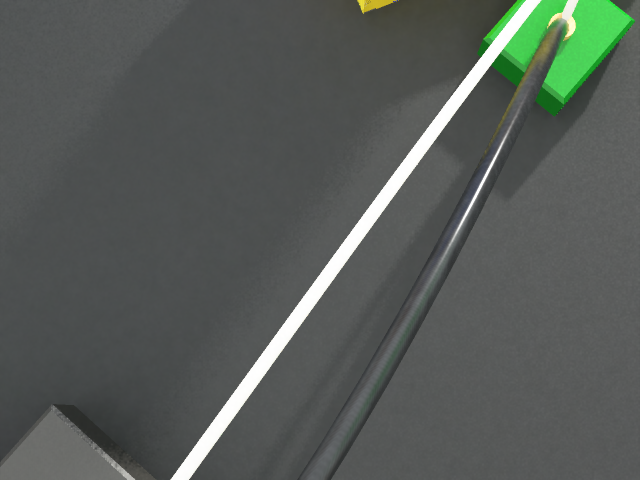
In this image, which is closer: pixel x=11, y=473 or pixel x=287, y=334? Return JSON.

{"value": "pixel x=287, y=334"}

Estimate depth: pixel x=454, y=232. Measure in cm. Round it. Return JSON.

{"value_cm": 38}

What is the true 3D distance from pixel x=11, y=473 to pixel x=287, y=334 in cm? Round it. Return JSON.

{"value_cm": 19}

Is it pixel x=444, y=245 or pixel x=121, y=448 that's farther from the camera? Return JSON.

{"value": "pixel x=121, y=448"}

